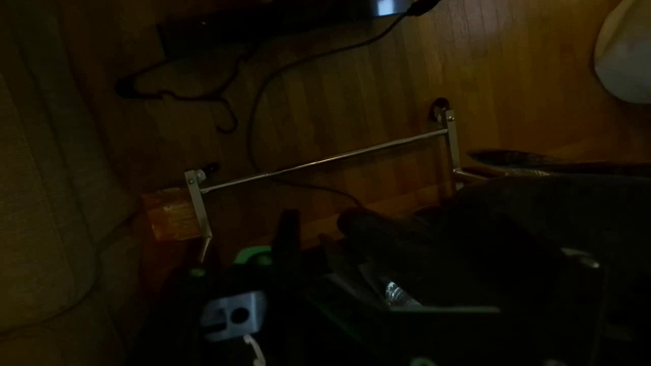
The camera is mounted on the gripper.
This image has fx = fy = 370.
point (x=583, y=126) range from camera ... 1.250 m
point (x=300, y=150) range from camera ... 1.052 m
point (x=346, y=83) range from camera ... 1.047 m
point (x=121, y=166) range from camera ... 0.958 m
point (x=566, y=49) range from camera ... 1.182 m
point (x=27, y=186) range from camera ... 0.535 m
